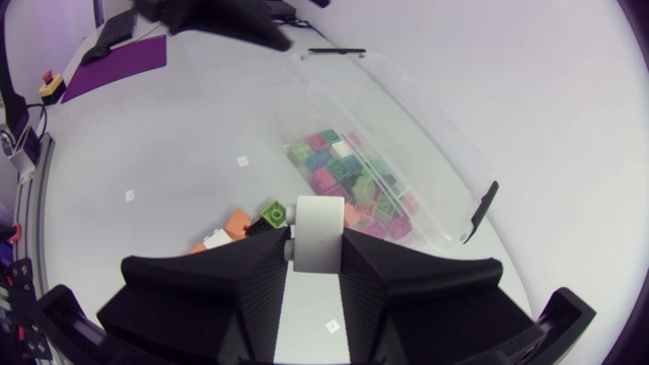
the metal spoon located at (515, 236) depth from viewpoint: Not in this picture
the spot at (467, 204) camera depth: 242 millimeters
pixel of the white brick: (316, 233)
